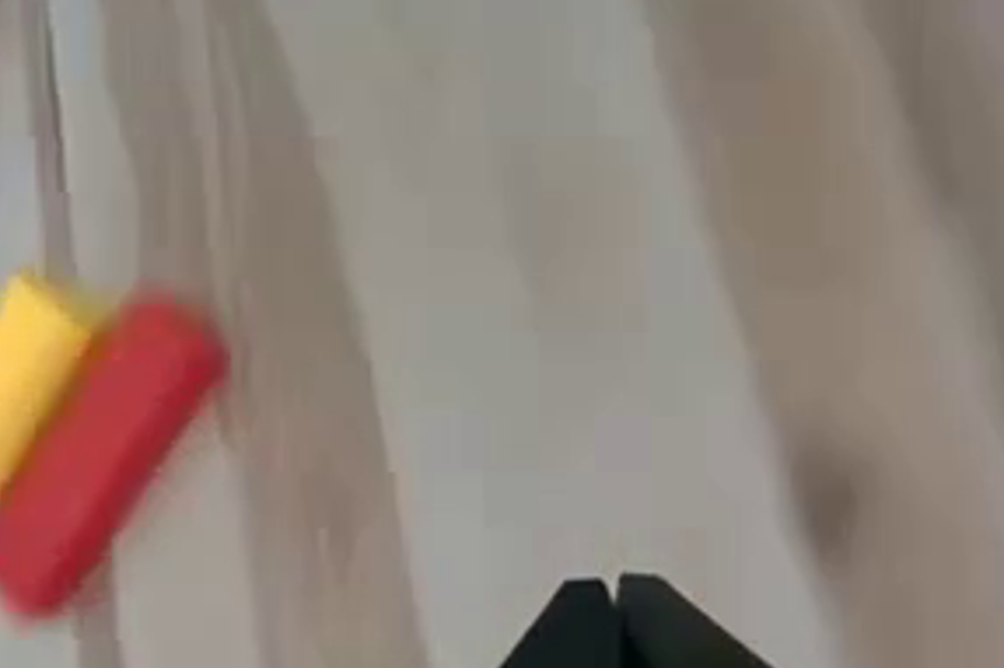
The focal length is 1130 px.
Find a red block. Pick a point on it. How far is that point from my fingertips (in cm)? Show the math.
Where the fingertips would meet: at (599, 634), depth ≈ 10.9 cm
Red block: at (152, 365), depth ≈ 29.6 cm
Ahead = object depth - fingertip depth = 29.6 - 10.9 = 18.7 cm
Right of the fingertips ≈ -9.9 cm
Down from the fingertips ≈ -3.8 cm
Straight-line distance = √(ahead² + right² + down²) = √(18.7² + (-9.9)² + (-3.8)²) = 21.5 cm
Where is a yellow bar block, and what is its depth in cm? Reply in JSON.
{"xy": [19, 361], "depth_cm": 30.5}
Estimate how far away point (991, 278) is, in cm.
21.9
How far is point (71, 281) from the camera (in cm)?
34.0
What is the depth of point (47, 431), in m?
0.31
